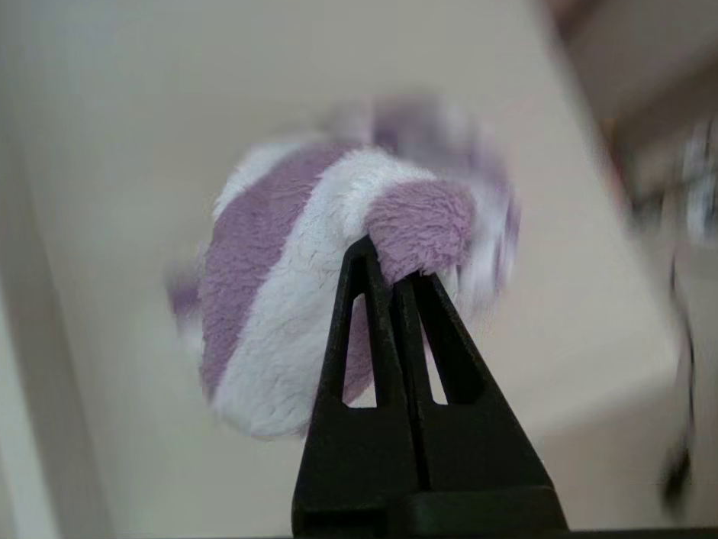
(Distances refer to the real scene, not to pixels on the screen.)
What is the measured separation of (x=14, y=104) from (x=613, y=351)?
1.342ft

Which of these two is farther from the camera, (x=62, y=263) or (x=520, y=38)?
(x=520, y=38)

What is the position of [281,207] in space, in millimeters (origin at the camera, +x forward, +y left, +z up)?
(134, 21, 17)

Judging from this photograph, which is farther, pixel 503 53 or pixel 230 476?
pixel 503 53

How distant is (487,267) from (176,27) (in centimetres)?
25.0

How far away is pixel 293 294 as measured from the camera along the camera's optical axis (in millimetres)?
131

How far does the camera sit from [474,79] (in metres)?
0.35

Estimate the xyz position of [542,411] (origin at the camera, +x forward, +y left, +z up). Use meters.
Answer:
(0.315, -0.118, -0.091)

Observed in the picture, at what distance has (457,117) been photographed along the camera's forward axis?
13.57 inches

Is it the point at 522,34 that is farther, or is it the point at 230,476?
the point at 522,34

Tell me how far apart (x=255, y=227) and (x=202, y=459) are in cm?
18.6

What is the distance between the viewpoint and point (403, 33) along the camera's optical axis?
348 mm

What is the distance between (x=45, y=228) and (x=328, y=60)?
0.20 meters

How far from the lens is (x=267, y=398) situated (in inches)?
5.36

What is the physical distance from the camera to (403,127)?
1.093 ft

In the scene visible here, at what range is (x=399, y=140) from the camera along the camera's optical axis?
1.083ft

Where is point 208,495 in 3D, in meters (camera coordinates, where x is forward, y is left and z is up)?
(0.266, 0.083, -0.124)

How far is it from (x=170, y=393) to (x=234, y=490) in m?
0.07

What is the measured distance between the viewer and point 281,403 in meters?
0.14

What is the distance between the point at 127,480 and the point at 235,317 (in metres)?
0.18

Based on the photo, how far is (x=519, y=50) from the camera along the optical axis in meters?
0.37
